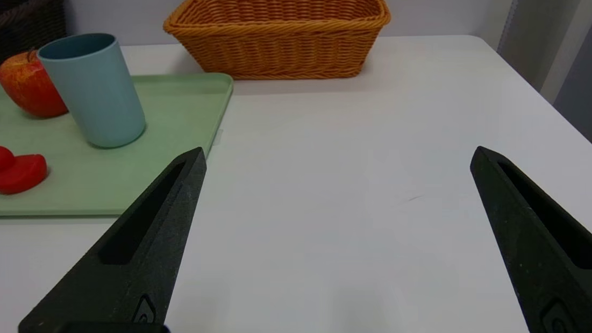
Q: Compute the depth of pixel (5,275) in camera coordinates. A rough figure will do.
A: Maybe 27 cm.
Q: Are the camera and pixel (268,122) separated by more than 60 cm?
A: No.
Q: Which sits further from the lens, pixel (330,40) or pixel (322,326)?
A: Pixel (330,40), I'd say.
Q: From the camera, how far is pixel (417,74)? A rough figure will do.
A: Looks like 50 cm.
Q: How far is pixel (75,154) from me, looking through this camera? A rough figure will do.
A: 39 cm or so.
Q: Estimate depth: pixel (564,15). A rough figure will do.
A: Roughly 56 cm from the viewpoint.
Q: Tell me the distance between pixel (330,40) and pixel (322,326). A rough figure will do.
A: 34 cm
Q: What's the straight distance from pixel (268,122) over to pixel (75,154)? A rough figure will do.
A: My estimate is 21 cm.
